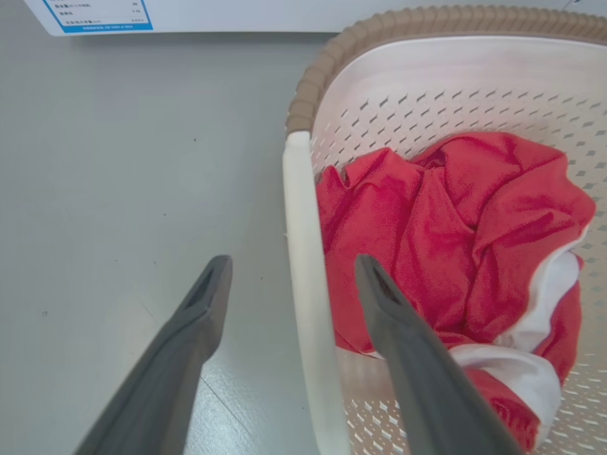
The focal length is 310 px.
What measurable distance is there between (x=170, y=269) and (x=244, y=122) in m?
0.138

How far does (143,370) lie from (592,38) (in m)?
0.250

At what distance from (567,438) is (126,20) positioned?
414mm

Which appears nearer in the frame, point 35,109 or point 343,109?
point 343,109

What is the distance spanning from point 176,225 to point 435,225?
196 mm

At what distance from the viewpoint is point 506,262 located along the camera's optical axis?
188mm

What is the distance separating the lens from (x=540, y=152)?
20.8cm

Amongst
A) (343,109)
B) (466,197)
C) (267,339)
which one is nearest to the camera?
(343,109)

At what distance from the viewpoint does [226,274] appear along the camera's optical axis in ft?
0.305

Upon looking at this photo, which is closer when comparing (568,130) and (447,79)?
(447,79)

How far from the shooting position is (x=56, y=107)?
24.3 centimetres

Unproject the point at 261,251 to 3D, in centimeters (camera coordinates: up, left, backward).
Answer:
(-2.0, 3.4, -25.3)

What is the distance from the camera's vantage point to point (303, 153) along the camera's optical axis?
0.104 m

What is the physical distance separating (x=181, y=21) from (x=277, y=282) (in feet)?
0.733

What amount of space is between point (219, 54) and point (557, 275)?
0.988 ft

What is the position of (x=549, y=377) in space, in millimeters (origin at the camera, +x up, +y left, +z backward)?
(-78, -127, -158)

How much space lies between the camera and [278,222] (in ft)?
0.847

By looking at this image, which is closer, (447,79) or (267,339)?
(447,79)

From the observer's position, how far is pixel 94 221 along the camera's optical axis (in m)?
0.237

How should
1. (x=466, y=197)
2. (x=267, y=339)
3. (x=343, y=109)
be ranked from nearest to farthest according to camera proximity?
(x=343, y=109)
(x=466, y=197)
(x=267, y=339)

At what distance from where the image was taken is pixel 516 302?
18.2 centimetres

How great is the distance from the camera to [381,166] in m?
0.233

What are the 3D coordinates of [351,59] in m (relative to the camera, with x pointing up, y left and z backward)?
(0.070, -0.020, -0.127)
